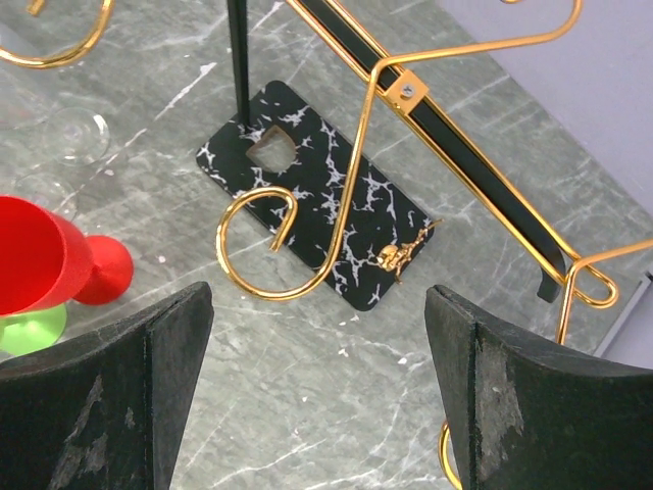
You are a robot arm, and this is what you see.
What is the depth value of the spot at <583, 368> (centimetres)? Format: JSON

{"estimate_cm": 6.9}

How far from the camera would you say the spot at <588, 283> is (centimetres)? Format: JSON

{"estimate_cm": 53.2}

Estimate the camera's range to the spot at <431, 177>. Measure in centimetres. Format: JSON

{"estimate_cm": 50.6}

